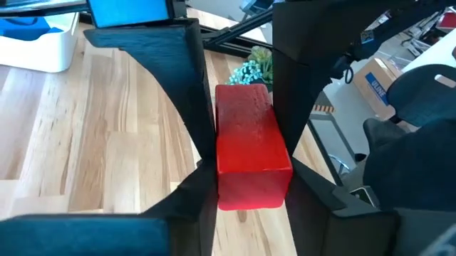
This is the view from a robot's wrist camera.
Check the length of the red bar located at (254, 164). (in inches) 2.5 inches
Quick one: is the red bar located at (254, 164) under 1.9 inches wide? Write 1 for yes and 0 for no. 1
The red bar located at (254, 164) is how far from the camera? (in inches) 3.6 inches
